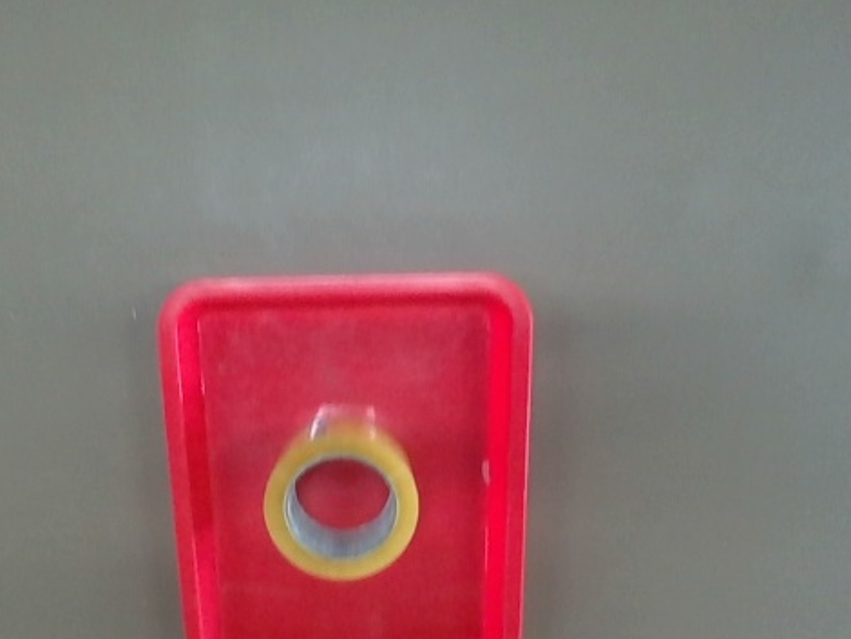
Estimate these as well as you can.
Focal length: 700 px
### How wide is the tape at (x=326, y=553) where the fingers would close on it in inches?
Roughly 4.3 in

### Report the depth value at the tape at (x=326, y=553). Measure in inches.
Roughly 20.4 in

